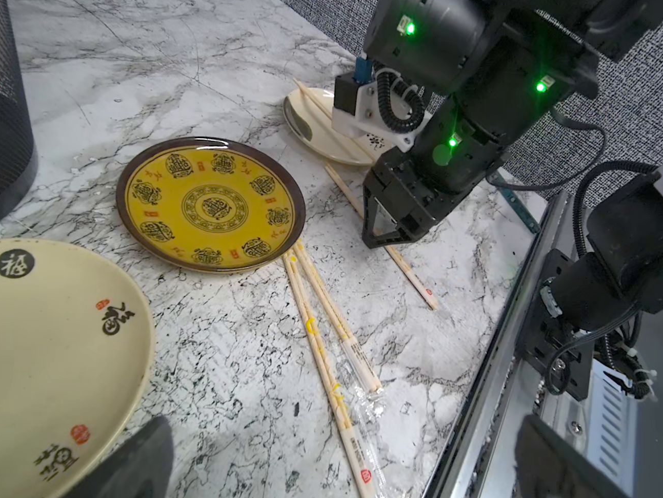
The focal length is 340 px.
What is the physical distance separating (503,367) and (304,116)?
13.36 inches

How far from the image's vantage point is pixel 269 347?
243mm

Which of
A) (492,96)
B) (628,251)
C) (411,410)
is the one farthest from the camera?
(628,251)

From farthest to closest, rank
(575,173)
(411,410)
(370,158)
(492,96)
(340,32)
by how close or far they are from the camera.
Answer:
(340,32) > (575,173) > (370,158) > (411,410) > (492,96)

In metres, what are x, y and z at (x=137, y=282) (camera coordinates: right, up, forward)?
(-0.133, -0.021, 0.240)

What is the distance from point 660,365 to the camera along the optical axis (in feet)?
1.27

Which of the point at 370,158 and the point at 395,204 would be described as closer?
the point at 395,204

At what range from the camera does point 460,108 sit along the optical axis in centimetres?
21.9

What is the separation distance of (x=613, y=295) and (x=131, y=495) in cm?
38.2

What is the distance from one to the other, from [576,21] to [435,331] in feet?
0.74

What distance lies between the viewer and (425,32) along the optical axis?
177 mm

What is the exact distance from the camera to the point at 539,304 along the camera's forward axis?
0.36 metres

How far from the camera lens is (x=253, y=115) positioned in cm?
40.4

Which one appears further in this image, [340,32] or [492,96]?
[340,32]

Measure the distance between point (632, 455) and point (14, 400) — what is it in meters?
0.44

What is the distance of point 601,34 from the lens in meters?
0.16

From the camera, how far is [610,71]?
496 millimetres

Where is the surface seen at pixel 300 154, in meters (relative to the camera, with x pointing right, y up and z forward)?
(-0.035, 0.101, 0.390)

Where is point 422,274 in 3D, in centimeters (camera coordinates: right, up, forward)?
(9.1, -2.3, 34.2)

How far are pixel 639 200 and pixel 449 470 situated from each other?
0.823 feet

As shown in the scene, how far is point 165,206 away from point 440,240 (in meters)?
0.28

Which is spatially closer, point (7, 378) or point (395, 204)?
point (7, 378)

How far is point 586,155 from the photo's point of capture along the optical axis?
55.5 cm
